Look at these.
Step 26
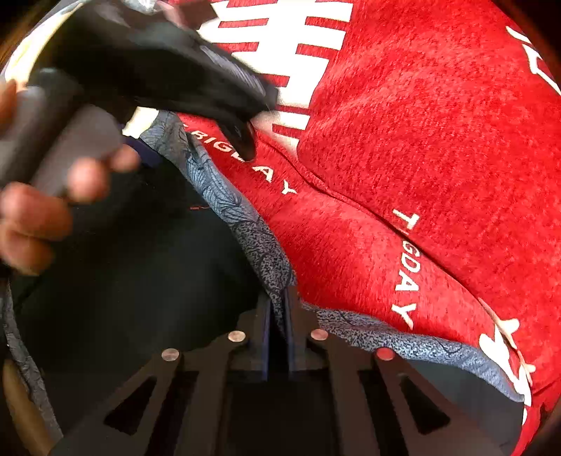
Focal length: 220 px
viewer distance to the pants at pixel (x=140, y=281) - 0.14 m.
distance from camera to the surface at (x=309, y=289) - 0.19 m.
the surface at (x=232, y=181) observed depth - 0.27 m.
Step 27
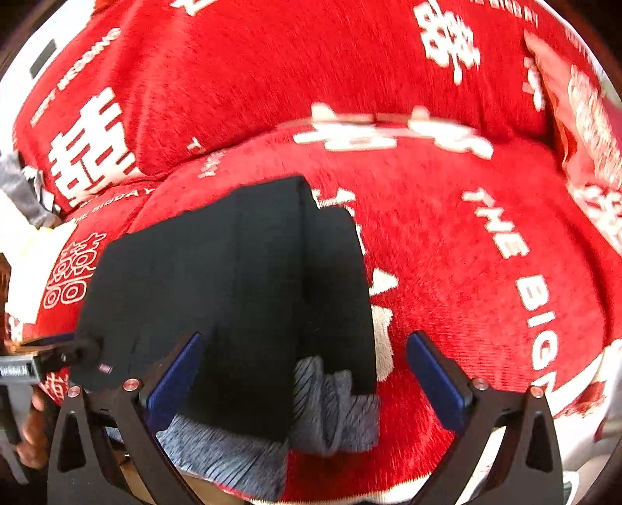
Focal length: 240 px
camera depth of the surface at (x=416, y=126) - 0.37 m.
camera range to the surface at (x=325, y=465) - 0.11 m.
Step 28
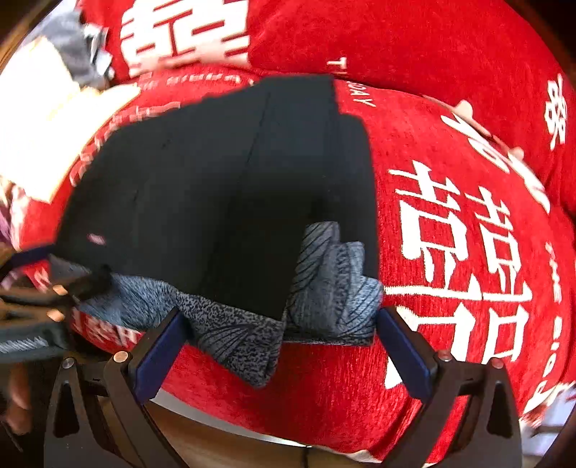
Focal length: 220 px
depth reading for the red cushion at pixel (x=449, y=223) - 0.16 m.
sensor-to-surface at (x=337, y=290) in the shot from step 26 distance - 0.19 m.
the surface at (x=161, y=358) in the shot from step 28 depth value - 0.07 m.
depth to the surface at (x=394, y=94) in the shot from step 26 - 0.17 m.
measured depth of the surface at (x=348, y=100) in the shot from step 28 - 0.27 m.
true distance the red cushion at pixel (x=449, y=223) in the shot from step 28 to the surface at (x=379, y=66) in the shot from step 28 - 0.31 m.
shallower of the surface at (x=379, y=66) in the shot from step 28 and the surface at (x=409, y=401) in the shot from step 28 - The surface at (x=409, y=401) in the shot from step 28.
